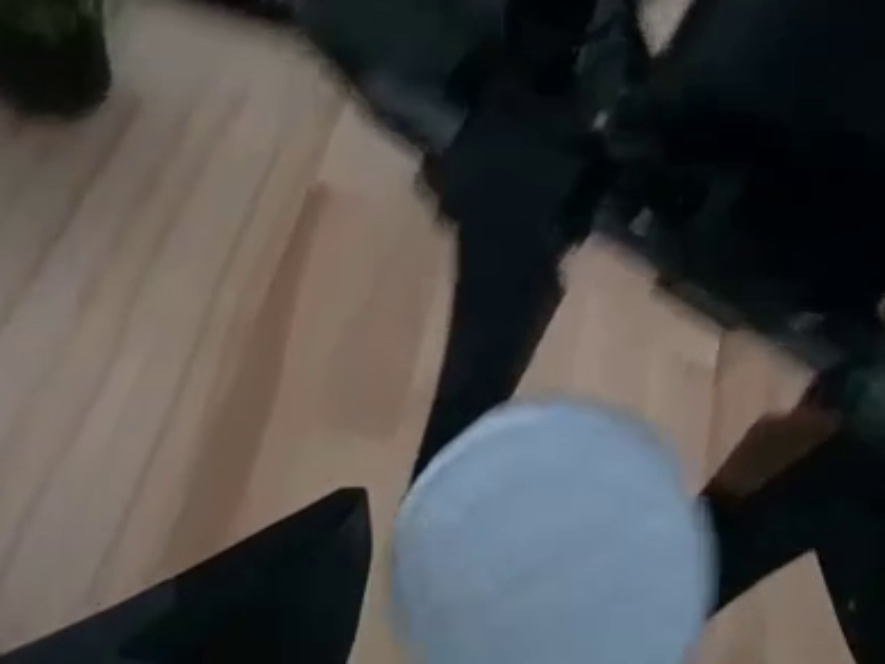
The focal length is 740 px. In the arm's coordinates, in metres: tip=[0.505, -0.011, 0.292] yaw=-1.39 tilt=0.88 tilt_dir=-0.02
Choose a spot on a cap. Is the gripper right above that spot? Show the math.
Cap: at (549, 565)
Where the gripper would land: (609, 531)
Error right in the image ≈ -0.010 m
Error up in the image ≈ -0.007 m
Image right, in the arm's axes = (cos(yaw), sin(yaw)) = (cos(-1.39), sin(-1.39)) = (0.180, -0.984)
Image up, in the arm's axes = (-sin(yaw), cos(yaw)) = (0.984, 0.180)
Move = error right * image right + error up * image up = -0.010 * (0.180, -0.984) + (-0.007) * (0.984, 0.180) = (-0.009, 0.009) m
Target = tip + move = (0.505, -0.011) + (-0.009, 0.009) = (0.496, -0.002) m
Distance to move = sqrt((-0.009)^2 + 0.009^2) = 0.013 m
Lined up (within 0.02 m)? 0.013 < 0.02, so yes
